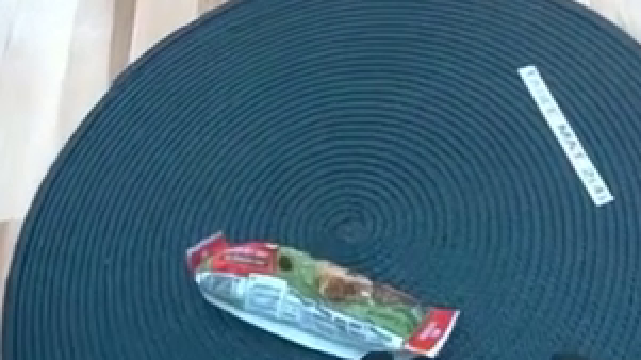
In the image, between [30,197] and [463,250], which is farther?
[30,197]

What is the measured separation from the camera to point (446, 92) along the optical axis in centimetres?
38.9

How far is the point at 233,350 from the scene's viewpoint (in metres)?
0.33

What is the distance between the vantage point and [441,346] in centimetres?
30.9

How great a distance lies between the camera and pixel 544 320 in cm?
30.5

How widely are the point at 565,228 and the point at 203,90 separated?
0.23 metres

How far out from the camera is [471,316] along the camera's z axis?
0.31 m

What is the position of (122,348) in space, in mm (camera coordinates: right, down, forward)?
(-97, 84, 349)

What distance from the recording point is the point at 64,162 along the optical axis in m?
0.43

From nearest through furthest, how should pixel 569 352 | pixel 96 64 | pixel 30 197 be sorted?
pixel 569 352 < pixel 30 197 < pixel 96 64

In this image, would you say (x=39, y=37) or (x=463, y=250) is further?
(x=39, y=37)

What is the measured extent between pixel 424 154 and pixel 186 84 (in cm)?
15.7

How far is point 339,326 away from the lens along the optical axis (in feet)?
1.02

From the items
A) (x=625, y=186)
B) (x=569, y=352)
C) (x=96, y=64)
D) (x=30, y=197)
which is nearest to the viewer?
(x=569, y=352)

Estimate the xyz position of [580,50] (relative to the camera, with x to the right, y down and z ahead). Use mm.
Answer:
(146, -73, 384)

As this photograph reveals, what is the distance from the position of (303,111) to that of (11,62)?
210 millimetres

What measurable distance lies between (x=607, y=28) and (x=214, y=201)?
240mm

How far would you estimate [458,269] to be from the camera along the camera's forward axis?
12.93 inches

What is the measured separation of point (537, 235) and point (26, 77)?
33.8 centimetres

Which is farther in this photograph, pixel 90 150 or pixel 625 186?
pixel 90 150

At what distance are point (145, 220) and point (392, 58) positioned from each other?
166 mm

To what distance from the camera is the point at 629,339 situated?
290 millimetres

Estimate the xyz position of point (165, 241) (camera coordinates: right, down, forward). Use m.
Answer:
(-0.081, 0.034, 0.378)
